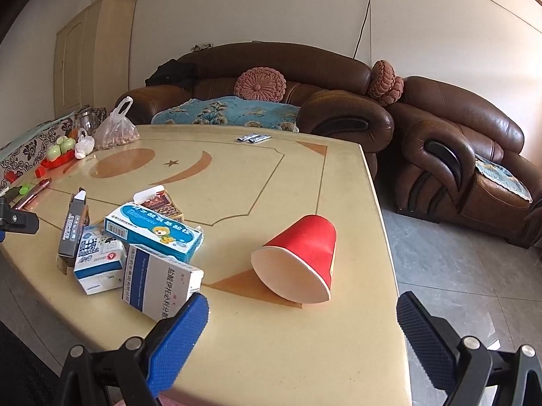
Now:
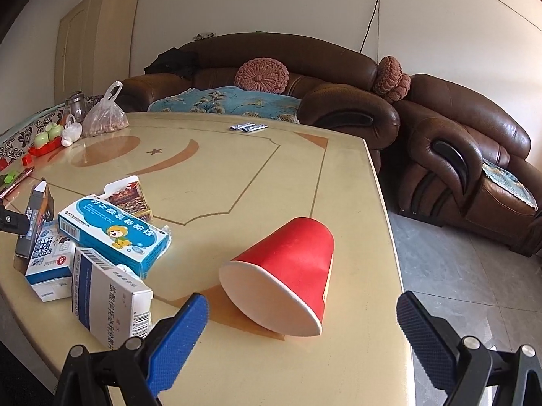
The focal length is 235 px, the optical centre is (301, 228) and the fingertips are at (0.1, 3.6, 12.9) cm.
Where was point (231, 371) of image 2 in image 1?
[262, 332]
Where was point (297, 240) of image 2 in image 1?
[308, 231]
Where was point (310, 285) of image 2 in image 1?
[320, 263]
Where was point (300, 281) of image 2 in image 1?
[313, 259]
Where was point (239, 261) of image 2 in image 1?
[269, 246]
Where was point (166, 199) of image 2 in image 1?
[191, 205]
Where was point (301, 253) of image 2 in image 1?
[312, 240]
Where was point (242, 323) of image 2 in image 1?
[269, 296]
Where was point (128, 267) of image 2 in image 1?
[176, 258]
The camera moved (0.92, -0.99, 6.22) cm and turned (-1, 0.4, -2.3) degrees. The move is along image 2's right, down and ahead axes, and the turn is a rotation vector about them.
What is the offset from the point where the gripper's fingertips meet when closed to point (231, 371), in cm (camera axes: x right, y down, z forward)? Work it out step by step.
In image 1: (262, 332)
Lens distortion: too large to triangulate
Depth ~ 14.0 cm
Right of the camera ~ -5.0 cm
Down from the camera ~ 10.2 cm
Offset = (right, down, depth) - fingertips = (-5.0, 10.2, 14.0) - (0.1, 3.6, 12.9) = (-5.1, 6.6, 1.1) cm
Would the fingertips close on that exact spot? no
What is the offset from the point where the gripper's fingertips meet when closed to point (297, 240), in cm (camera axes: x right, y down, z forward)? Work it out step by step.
In image 1: (308, 231)
Lens distortion: small
Corrected for the turn = (308, 231) rotated by (1, -0.4, 2.3) degrees = (306, 227)
Shift in y = 227 - 240 = -13 px
Pixels from centre = 227 - 228 = -1 px
Depth = (focal length * move down - pixels from centre * move ahead) / shift = (235 * (-0.99) - (-1) * 6.22) / (-13) = (-232.65 - (-6.22)) / (-13) = -226.43 / (-13) = 17.4 cm
Right of the camera = (x - centre x) * depth / focal length = (297 - 301) * 17.4 / 235 = -0.3 cm
Down from the camera = (y - centre y) * depth / focal length = (240 - 228) * 17.4 / 235 = 0.9 cm
Offset = (right, down, depth) - fingertips = (-0.3, 0.9, 17.4) - (0.1, 3.6, 12.9) = (-0.4, -2.7, 4.5) cm
Would the fingertips close on that exact spot? no
